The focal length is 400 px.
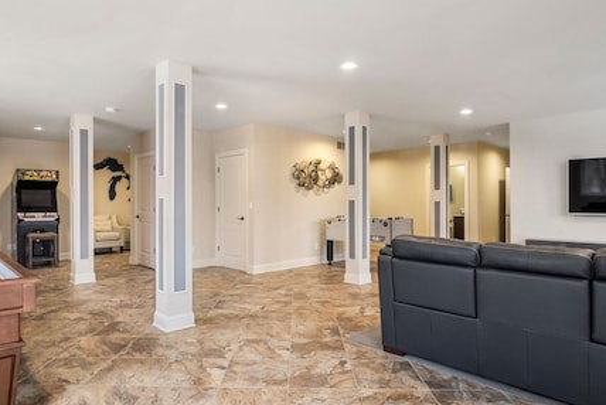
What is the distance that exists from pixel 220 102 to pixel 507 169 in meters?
7.64

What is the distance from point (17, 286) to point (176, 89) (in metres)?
2.17

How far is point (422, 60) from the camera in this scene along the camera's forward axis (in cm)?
358

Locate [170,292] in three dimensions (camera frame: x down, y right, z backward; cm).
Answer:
(81, -119, -352)

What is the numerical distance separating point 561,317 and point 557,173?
15.3 feet

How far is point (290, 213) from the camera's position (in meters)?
6.85

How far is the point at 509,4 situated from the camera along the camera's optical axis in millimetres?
2605

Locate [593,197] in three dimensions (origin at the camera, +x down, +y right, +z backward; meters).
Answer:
(-0.06, 4.07, -5.68)

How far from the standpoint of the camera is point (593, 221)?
227 inches

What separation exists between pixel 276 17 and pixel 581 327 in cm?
259

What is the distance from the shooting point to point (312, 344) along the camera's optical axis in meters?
3.17

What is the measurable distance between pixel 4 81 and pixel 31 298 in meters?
3.14

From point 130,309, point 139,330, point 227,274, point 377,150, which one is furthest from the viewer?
point 377,150

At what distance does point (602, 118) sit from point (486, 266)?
4.69 m

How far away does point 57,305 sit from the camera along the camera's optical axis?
438 centimetres

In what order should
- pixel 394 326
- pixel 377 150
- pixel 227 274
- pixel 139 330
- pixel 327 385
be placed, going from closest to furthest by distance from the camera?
pixel 327 385 < pixel 394 326 < pixel 139 330 < pixel 227 274 < pixel 377 150

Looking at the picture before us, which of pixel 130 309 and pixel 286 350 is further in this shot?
pixel 130 309

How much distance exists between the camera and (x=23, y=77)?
13.0ft

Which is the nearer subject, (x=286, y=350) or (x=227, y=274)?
(x=286, y=350)

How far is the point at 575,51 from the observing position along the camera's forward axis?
3.46 m

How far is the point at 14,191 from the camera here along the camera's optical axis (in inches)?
285

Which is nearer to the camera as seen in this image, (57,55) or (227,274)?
(57,55)

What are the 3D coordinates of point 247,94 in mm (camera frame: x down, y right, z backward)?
(-1246, -655, -4602)
